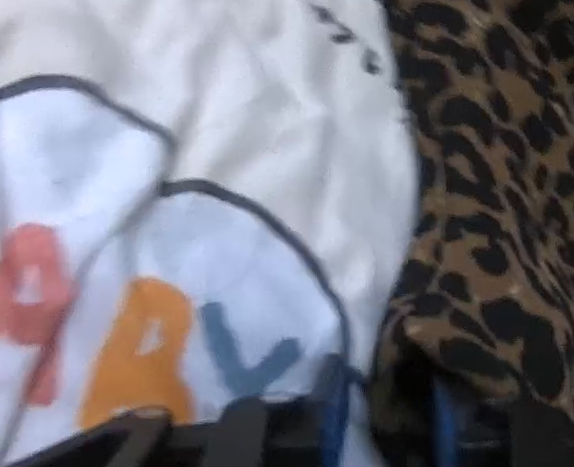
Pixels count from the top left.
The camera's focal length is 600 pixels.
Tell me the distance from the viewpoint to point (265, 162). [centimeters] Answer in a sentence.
From the lens, point (265, 162) is about 16.6 cm away.
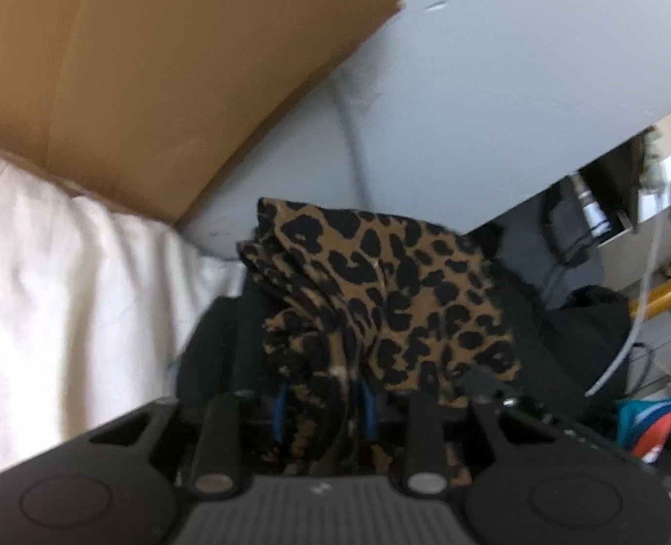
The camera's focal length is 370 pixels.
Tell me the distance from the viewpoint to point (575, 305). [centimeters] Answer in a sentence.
From the lens, point (575, 305) is about 49.1 cm away.
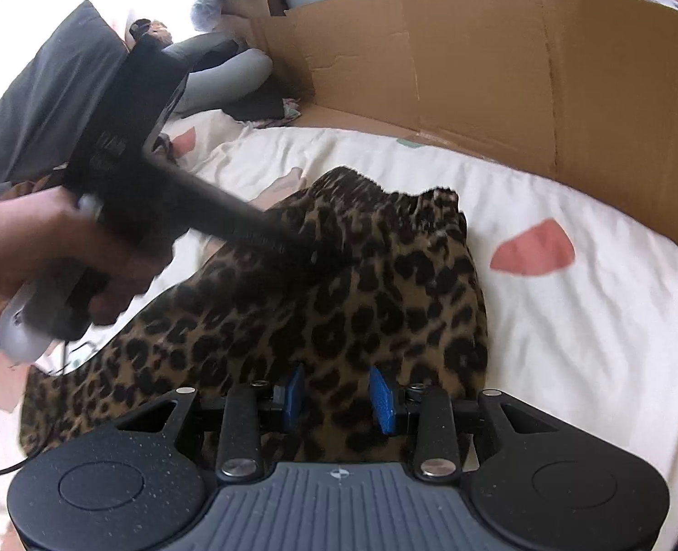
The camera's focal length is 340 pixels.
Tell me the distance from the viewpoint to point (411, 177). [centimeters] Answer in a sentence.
From the lens, point (411, 177) is about 34.1 cm away.
